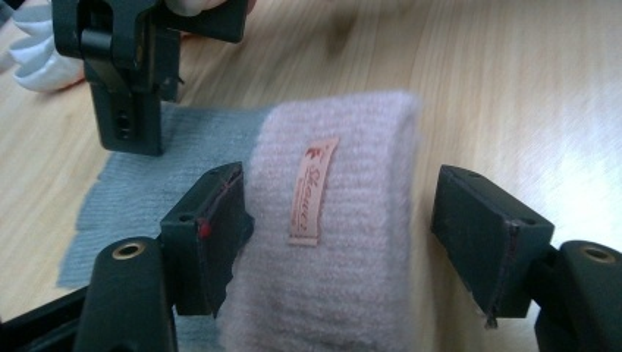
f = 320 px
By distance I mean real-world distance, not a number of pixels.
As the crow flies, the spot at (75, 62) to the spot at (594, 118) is two hundred ninety-six millimetres.
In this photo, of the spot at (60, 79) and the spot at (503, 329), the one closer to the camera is the spot at (503, 329).
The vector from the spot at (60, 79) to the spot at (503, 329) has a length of three hundred three millimetres.
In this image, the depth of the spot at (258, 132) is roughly one hundred thirty-six millimetres.
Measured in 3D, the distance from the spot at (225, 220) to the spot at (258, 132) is sixty-one millimetres.
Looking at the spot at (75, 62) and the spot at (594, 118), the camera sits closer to the spot at (594, 118).
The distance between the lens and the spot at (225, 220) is eighty-two millimetres.
